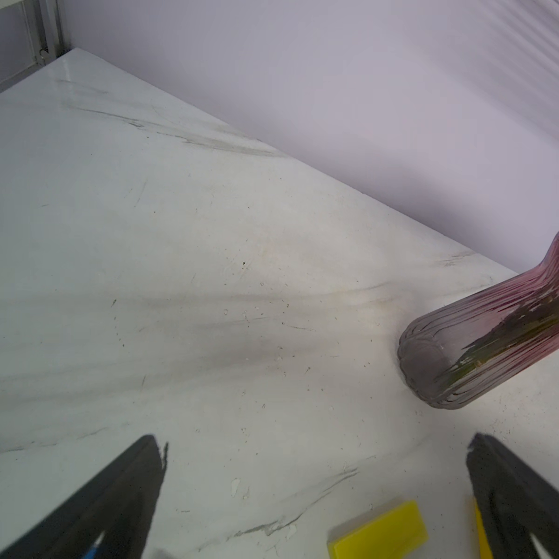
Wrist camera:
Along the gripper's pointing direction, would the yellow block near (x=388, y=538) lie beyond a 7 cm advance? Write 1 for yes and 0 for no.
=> 1
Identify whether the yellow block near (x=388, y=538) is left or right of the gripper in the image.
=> Right
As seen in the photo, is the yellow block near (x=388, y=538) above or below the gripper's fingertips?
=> Below
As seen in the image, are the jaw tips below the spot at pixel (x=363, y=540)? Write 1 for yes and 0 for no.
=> 0
